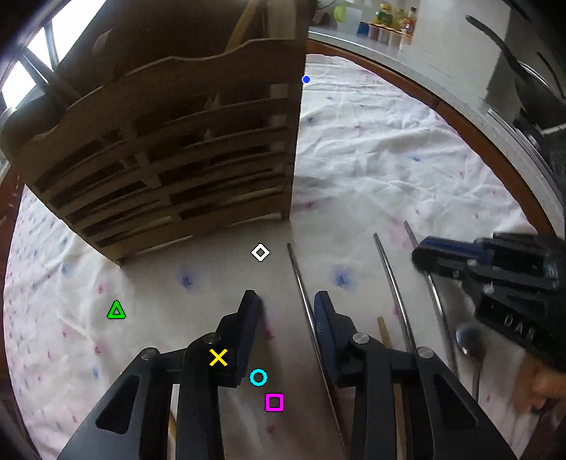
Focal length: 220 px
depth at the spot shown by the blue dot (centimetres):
25.8
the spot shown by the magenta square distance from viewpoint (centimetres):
8.5
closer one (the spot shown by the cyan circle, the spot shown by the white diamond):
spot shown by the cyan circle
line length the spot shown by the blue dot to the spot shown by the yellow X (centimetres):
34.6
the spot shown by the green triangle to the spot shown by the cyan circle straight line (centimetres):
9.6
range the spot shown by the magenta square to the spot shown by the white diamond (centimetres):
8.2
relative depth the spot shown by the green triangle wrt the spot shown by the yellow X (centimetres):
3.7
